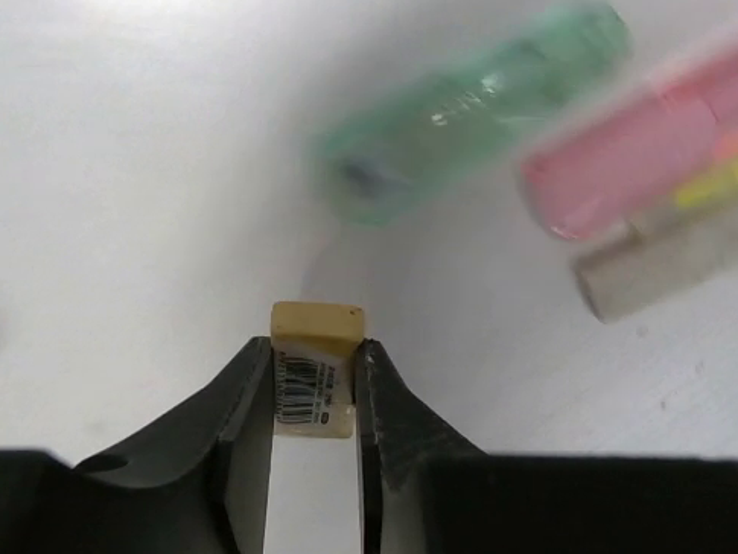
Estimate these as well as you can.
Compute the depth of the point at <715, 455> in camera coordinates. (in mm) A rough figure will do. 233
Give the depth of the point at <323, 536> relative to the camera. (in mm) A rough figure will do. 236
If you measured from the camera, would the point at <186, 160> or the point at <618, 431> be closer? point at <186, 160>
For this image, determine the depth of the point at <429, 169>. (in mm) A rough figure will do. 160
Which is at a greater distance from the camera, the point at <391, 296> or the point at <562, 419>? point at <562, 419>
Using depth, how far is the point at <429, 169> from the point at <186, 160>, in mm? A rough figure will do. 67
